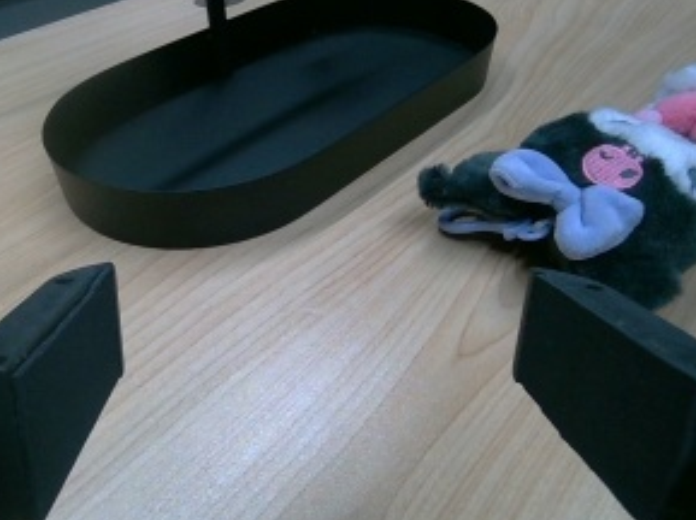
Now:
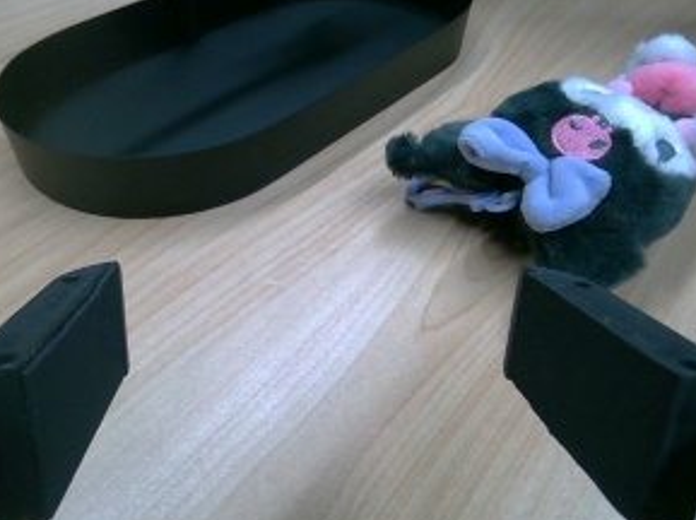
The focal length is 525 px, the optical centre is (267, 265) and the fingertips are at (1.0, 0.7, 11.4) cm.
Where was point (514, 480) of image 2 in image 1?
[557, 505]
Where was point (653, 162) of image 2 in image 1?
[686, 190]
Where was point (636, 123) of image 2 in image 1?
[667, 152]
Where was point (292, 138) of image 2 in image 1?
[326, 170]
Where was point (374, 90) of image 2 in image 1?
[404, 121]
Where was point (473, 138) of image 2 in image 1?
[504, 169]
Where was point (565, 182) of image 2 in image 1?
[598, 210]
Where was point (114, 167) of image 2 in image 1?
[153, 200]
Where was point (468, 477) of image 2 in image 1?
[511, 503]
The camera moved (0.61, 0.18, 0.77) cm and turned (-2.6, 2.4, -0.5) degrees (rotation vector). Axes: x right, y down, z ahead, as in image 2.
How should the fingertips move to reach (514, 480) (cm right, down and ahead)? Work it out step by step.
Same point in image 1: (557, 505)
Lens distortion: small
Corrected for the turn = (557, 505) rotated by (2.6, -2.4, 0.5) degrees = (522, 474)
Parallax in x = 522 − 514 = 8 px, too small to triangulate
Estimated depth ≈ 14.0 cm
Right of the camera = (x − centre x) × depth / focal length = (514 − 267) × 14.0 / 525 = 6.6 cm
Down from the camera = (y − centre y) × depth / focal length = (480 − 265) × 14.0 / 525 = 5.7 cm
From the fingertips = (right, down, depth) − fingertips = (6.6, 5.7, 14.0) − (1.0, 0.7, 11.4) = (5.6, 5.0, 2.6) cm
If I closed now, would that point be between the fingertips? no
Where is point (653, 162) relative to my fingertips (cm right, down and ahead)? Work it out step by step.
Same point in image 1: (686, 190)
Lens distortion: small
Corrected for the turn = (686, 190) rotated by (2.6, -2.4, 0.5) degrees = (655, 172)
Parallax in y = 172 − 162 = 10 px
Pixels from centre = 172 − 265 = -93 px
Depth = (focal length × move down − pixels from centre × move ahead) / parallax = (525 × 0.18 − (-93) × 0.77) / 10 = (94.5 − (-71.61)) / 10 = 166.11 / 10 = 16.6 cm
Right of the camera ≈ 12.4 cm
Down from the camera ≈ -3.3 cm
From the fingertips = (right, down, depth) − fingertips = (12.4, -3.3, 16.6) − (1.0, 0.7, 11.4) = (11.4, -4.0, 5.2) cm
If I closed now, would that point be between the fingertips? no
